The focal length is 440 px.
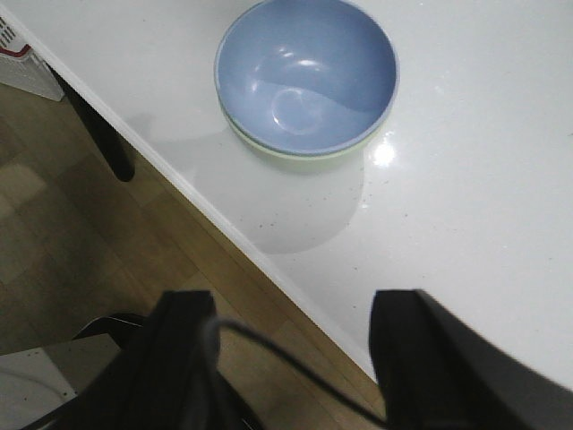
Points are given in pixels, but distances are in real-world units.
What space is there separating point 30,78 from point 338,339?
1.31m

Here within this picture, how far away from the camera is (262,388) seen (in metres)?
1.02

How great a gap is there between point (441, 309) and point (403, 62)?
0.36 metres

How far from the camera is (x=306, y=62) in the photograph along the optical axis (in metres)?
0.38

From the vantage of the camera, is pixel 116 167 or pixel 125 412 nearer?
pixel 125 412

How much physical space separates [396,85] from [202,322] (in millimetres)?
263

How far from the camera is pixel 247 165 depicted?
371 millimetres

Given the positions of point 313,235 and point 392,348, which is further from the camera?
point 313,235

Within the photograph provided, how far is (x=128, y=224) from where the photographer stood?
121.0 centimetres

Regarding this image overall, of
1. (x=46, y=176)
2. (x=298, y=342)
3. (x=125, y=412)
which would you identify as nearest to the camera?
(x=125, y=412)

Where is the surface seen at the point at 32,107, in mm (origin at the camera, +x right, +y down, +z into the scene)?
(-780, -303, 1382)

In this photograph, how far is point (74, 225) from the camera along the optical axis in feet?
3.98

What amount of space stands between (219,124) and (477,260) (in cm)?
23.8

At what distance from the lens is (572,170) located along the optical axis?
1.194ft

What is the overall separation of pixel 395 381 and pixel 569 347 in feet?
0.93

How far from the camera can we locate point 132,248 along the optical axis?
1.18m

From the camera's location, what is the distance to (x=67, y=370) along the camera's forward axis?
2.245 ft

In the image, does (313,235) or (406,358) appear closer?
(406,358)

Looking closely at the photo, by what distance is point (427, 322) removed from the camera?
94 millimetres

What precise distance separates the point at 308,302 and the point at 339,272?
0.107 feet

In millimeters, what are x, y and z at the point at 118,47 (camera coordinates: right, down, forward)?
(-159, -150, 427)

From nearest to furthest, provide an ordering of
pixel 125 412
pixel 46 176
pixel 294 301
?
1. pixel 125 412
2. pixel 294 301
3. pixel 46 176

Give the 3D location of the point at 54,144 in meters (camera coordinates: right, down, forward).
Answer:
(-0.683, -0.178, 1.323)
